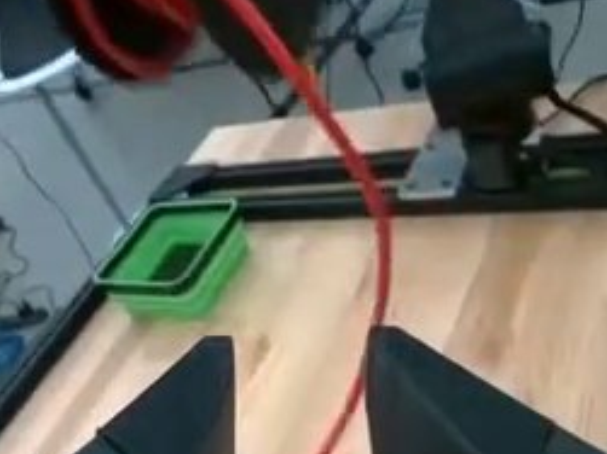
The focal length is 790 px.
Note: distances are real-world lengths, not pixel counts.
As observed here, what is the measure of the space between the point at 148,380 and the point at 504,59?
37.8 cm

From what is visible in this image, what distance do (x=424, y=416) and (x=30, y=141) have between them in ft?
12.30

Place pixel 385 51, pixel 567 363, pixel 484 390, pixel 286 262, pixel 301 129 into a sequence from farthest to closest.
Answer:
1. pixel 385 51
2. pixel 301 129
3. pixel 286 262
4. pixel 567 363
5. pixel 484 390

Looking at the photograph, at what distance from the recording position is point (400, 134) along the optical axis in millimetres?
801

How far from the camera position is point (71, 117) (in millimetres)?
3615

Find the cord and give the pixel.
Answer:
[380,257]

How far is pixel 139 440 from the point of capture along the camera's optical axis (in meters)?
0.07

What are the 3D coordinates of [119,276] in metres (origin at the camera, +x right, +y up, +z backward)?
(-0.176, -0.047, -0.734)

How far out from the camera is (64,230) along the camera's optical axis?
2705mm

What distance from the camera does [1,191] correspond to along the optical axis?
319.8cm

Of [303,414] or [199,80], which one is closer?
[303,414]

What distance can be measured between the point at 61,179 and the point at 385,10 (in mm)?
1423

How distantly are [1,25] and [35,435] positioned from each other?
162.5cm

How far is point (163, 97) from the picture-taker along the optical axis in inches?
132.04

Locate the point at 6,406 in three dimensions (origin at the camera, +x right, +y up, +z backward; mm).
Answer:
(-266, -161, -677)

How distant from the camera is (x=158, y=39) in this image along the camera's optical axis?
0.536 feet

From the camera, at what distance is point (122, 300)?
2.354 ft

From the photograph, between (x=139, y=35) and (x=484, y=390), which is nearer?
(x=484, y=390)
